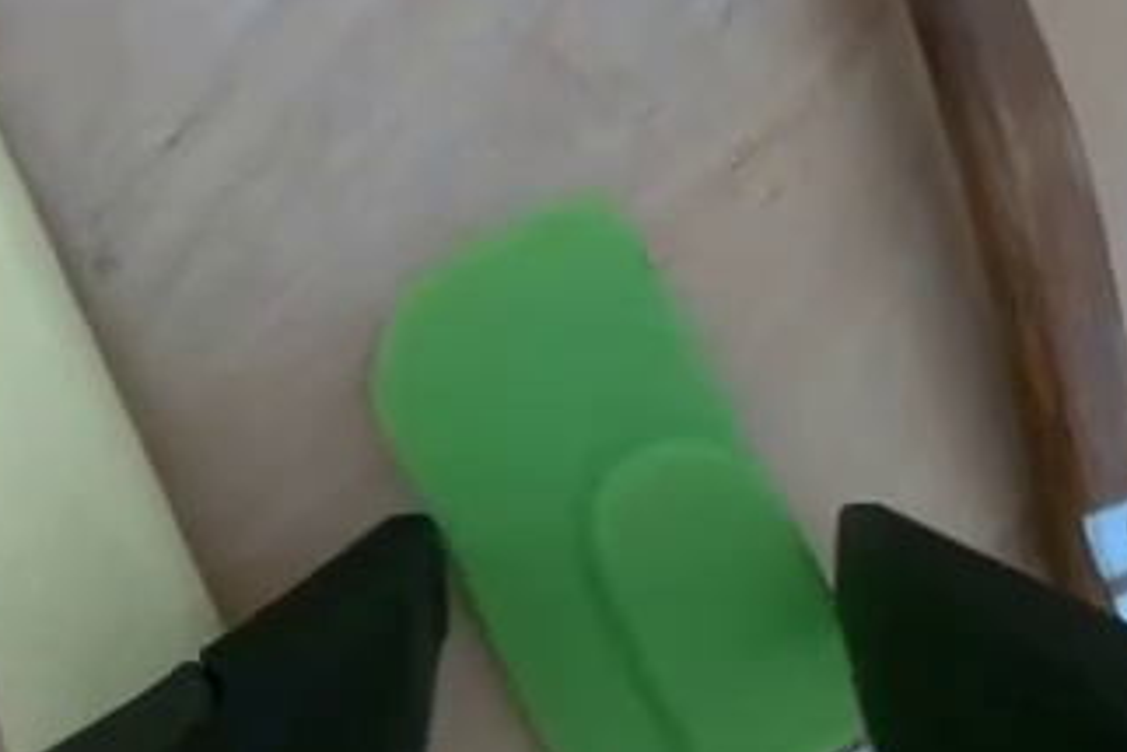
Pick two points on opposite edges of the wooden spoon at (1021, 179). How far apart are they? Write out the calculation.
Real size ≈ 1.1 cm
Endpoints: (967, 195), (1088, 161)
Size in the image = sqrt((1088 - 967)^2 + (195 - 161)^2) = 126 px
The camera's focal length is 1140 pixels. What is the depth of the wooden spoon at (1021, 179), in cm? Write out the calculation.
Distance = focal length * real size / size in the image = 1140 * 1.1 / 126 = 10.0 cm
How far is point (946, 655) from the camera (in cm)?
8.2
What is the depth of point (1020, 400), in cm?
10.8
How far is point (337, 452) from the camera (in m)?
0.098
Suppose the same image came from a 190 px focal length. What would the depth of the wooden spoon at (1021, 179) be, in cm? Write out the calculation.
Distance = focal length * real size / size in the image = 190 * 1.1 / 126 = 1.7 cm
